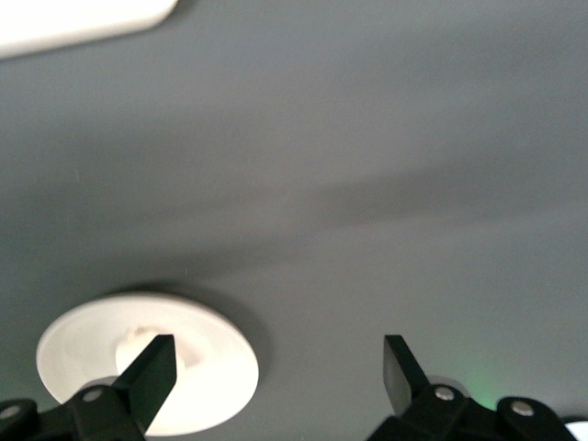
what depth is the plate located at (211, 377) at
around 14.7 inches
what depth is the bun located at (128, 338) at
around 13.3 inches
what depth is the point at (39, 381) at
around 14.5 inches
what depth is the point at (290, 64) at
around 9.1 inches
